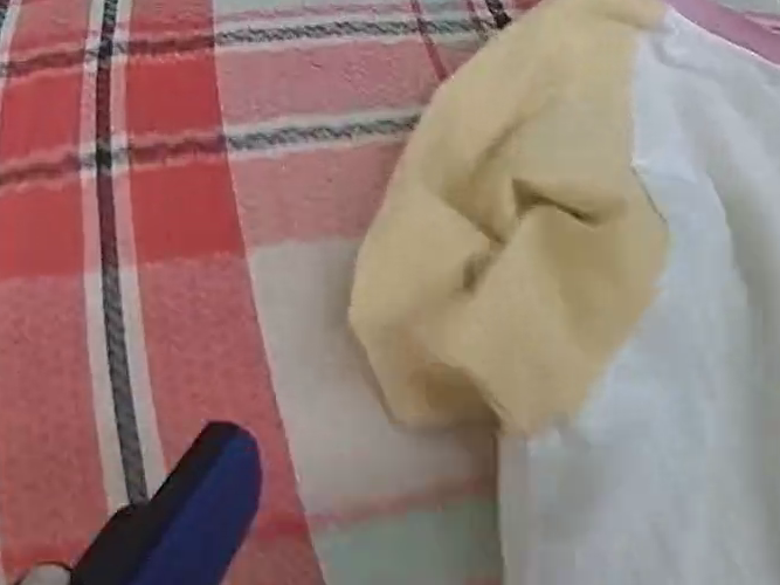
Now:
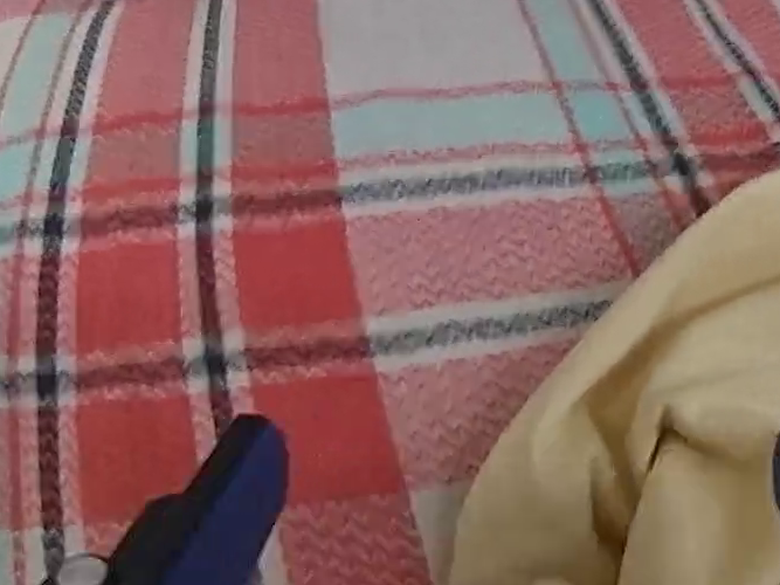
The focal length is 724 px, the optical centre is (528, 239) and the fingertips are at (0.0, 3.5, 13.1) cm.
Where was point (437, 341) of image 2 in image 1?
[279, 140]
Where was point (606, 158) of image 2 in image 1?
[436, 16]
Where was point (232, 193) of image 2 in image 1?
[128, 40]
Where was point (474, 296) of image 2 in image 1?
[311, 110]
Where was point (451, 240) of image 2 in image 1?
[298, 70]
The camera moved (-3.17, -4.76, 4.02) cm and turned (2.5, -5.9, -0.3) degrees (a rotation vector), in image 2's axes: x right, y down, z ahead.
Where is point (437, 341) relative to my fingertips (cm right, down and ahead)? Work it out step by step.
In image 1: (279, 140)
Lens distortion: small
With the camera's turn undone = (279, 140) rotated by (-2.5, 5.9, 0.3) degrees = (361, 173)
Shift in y = 173 - 341 = -168 px
Pixels from centre = 173 - 239 = -66 px
Depth = (focal length * move down - pixels from centre * move ahead) / shift = (724 * (-4.76) - (-66) * 4.02) / (-168) = (-3446.24 - (-265.32)) / (-168) = -3180.92 / (-168) = 18.9 cm
Right of the camera = (x - centre x) * depth / focal length = (437 - 528) * 18.9 / 724 = -2.4 cm
Down from the camera = (y - centre y) * depth / focal length = (341 - 239) * 18.9 / 724 = 2.7 cm
Offset = (right, down, depth) - fingertips = (-2.4, 2.7, 18.9) - (0.0, 3.5, 13.1) = (-2.4, -0.8, 5.8) cm
Between the fingers? no
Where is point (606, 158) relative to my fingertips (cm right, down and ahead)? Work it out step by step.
In image 1: (436, 16)
Lens distortion: too large to triangulate
Depth ~ 23.2 cm
Right of the camera = (x - centre x) * depth / focal length = (606 - 528) * 23.2 / 724 = 2.5 cm
Down from the camera = (y - centre y) * depth / focal length = (158 - 239) * 23.2 / 724 = -2.6 cm
Offset = (right, down, depth) - fingertips = (2.5, -2.6, 23.2) - (0.0, 3.5, 13.1) = (2.5, -6.1, 10.1) cm
Between the fingers? no
